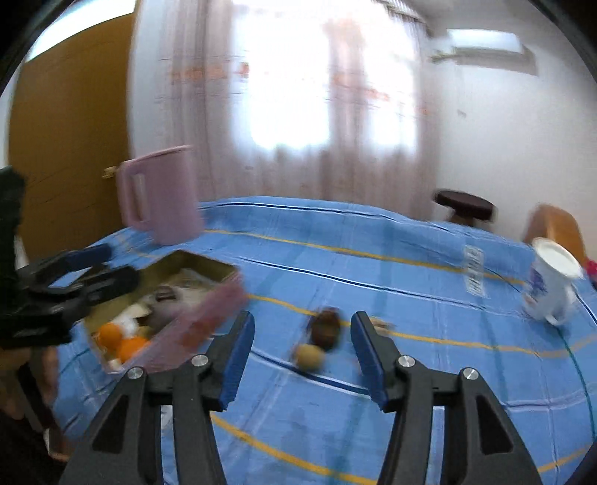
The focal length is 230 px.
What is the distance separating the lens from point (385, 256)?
360mm

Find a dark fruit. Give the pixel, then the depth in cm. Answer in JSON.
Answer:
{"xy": [326, 331], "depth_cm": 21.3}

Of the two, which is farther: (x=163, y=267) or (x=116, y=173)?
(x=116, y=173)

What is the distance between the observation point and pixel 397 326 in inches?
9.23

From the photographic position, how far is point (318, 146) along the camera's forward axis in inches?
50.90

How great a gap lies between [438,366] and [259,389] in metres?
0.171

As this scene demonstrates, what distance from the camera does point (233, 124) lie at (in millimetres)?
977

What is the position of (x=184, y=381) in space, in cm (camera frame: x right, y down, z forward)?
(-3.9, 4.2, 6.2)

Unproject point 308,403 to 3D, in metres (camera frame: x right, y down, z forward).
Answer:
(0.006, 0.122, 0.164)

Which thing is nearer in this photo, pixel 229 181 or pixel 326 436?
pixel 326 436

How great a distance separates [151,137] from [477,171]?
2.622 m

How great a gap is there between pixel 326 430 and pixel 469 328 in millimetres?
203

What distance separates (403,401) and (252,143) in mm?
1189

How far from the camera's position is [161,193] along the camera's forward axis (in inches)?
16.18

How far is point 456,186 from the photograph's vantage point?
1.911 m

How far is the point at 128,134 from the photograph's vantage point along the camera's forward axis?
2.507 feet

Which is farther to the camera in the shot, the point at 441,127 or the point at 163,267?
the point at 441,127

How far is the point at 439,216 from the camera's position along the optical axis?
2.113 metres

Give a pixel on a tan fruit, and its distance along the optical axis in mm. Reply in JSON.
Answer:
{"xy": [309, 356], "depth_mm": 187}
